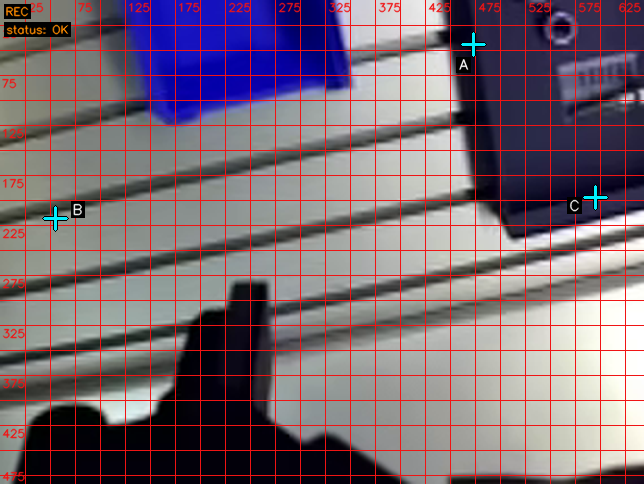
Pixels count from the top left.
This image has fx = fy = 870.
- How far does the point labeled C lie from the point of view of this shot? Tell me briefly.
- 50.5 cm from the camera.
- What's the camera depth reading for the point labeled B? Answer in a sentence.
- The depth is 52.5 cm.
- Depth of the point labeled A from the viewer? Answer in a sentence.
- It's roughly 47.2 cm from the lens.
